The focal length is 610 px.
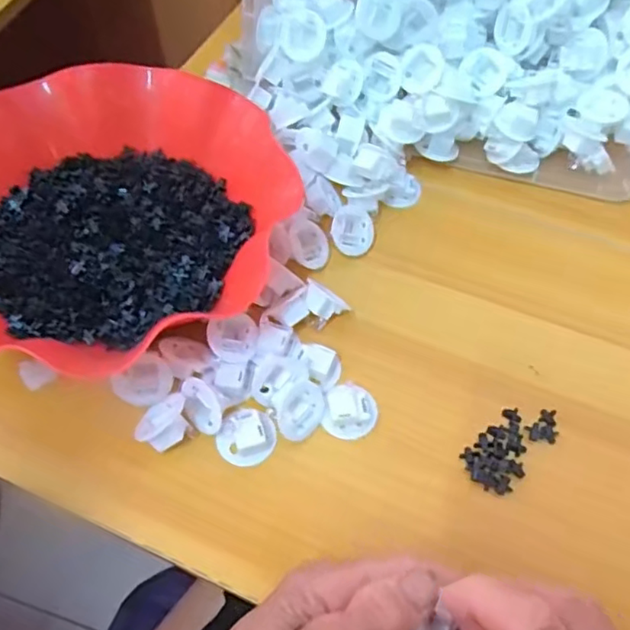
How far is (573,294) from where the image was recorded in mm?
461

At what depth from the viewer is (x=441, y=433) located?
13.31 inches

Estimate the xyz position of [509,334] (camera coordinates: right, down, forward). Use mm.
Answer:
(118, 12, 368)

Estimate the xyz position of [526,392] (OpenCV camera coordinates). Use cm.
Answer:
(12.2, 4.5, 35.0)

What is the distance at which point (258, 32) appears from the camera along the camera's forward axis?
1.362 feet

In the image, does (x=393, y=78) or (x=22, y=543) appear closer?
(x=393, y=78)

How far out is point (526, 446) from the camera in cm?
33.2

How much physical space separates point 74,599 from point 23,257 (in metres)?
0.580

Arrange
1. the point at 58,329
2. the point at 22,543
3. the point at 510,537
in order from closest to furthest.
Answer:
the point at 510,537
the point at 58,329
the point at 22,543

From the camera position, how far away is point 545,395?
1.146 ft

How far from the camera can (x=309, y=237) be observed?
0.391 m

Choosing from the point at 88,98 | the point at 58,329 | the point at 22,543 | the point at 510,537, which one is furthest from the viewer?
the point at 22,543

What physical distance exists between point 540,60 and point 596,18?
0.132 ft

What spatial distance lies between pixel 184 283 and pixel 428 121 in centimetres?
19.3

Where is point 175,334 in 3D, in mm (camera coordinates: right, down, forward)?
(-81, 11, 349)

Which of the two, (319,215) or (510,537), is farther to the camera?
(319,215)

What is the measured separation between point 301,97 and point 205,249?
14.0 cm

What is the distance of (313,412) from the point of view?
33.9 cm

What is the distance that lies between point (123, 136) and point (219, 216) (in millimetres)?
92

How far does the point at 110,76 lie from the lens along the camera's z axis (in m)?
0.387

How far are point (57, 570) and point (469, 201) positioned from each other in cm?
65.8

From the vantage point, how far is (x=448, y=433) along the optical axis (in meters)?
0.338
